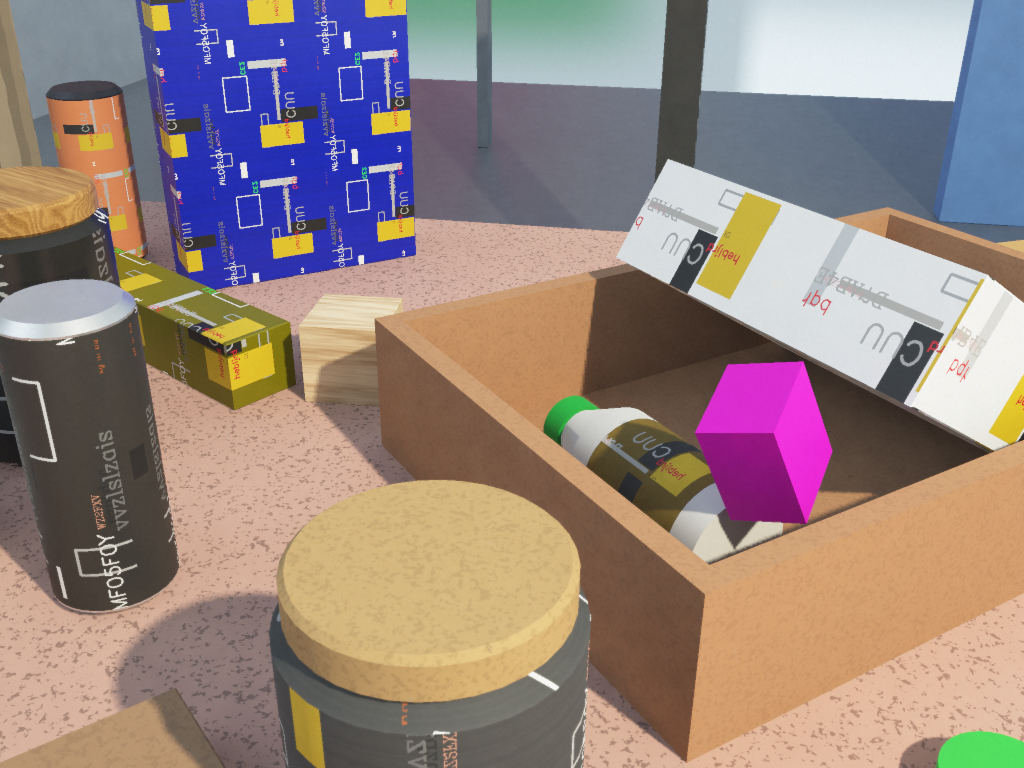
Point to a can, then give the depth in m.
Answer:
(88, 442), 0.403 m

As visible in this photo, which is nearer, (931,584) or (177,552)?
(931,584)

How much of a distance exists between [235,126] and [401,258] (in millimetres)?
168

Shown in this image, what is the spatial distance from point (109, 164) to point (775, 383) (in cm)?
56.9

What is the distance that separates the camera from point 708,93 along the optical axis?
489.0cm

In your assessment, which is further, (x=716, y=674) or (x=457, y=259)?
(x=457, y=259)

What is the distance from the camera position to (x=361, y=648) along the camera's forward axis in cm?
24.9

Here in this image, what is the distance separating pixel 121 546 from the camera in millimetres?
427

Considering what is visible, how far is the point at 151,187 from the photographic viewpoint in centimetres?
347.6

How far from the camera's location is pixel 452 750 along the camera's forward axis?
0.835 feet

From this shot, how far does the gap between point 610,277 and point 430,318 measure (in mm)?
114

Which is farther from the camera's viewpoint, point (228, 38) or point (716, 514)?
point (228, 38)

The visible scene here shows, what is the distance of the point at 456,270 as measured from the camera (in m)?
0.810

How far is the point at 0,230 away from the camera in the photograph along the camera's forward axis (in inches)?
19.22

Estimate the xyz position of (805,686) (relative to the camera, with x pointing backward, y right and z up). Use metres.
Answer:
(-0.394, 0.111, -0.114)

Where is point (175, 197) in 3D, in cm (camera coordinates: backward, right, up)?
(-73.8, -23.7, 13.2)

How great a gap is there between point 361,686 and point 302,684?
0.020 meters

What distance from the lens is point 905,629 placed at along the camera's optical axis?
41.7cm
